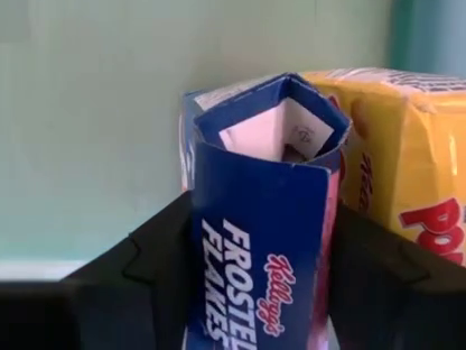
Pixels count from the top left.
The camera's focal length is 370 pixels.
Input: Sideways move to line up with the yellow cereal box seen at [448, 165], please. (in centimeters)
Output: 4 cm right
Input: In the end effector frame, what up/down move lines me up with the yellow cereal box seen at [448, 165] (centimeters)?
Output: 2 cm up
